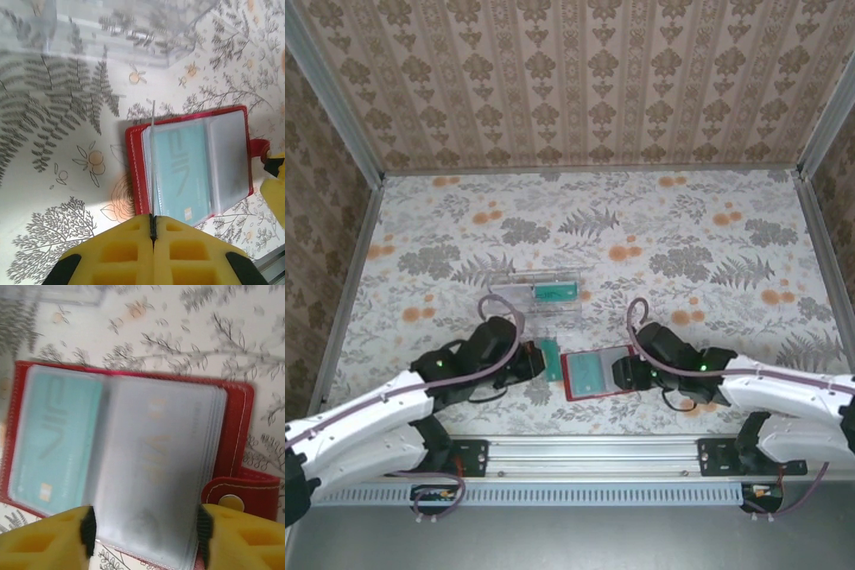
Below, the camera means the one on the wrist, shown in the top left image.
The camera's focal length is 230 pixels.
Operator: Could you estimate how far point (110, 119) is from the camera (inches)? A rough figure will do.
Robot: The depth is 7 in.
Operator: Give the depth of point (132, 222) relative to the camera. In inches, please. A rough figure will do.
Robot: Roughly 3 in from the viewpoint.
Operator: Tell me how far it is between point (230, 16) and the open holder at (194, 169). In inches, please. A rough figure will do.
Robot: 7 in or so.
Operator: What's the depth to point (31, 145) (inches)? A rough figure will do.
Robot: Maybe 5 in.
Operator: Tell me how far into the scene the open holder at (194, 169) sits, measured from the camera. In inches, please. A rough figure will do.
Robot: The camera is 8 in from the open holder at (194, 169).
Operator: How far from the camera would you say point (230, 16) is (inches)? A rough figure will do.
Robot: The camera is 9 in from point (230, 16).
